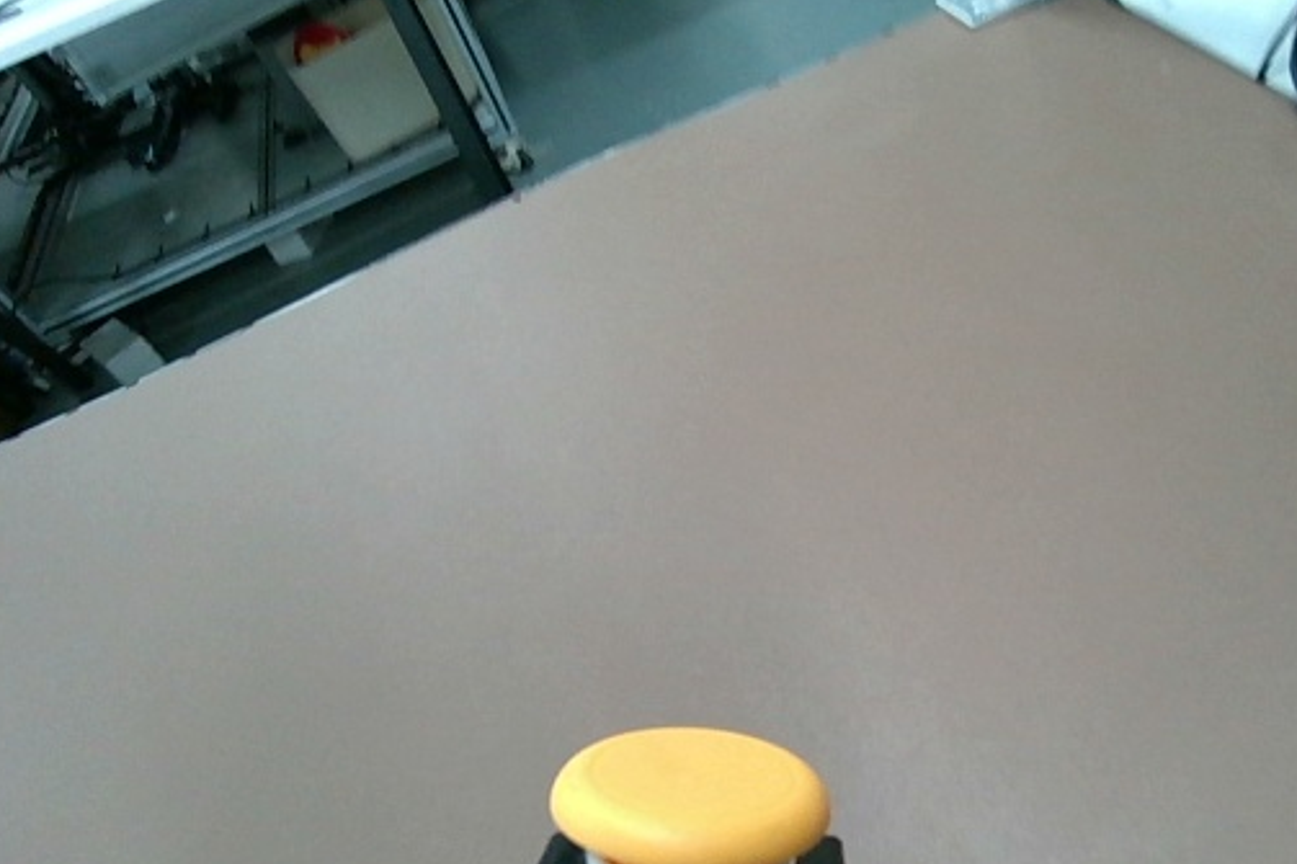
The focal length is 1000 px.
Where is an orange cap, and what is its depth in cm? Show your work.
Pixel: (692, 813)
Opposite edges: (555, 814), (828, 814)
Span in pixels = 828 - 555 = 273 px
True span: about 3.5 cm
Depth = focal length * true span / span in pixels = 1000 * 3.5 / 273 = 12.8 cm
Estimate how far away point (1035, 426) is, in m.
0.39
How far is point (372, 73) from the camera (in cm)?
215.7
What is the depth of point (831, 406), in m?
0.42
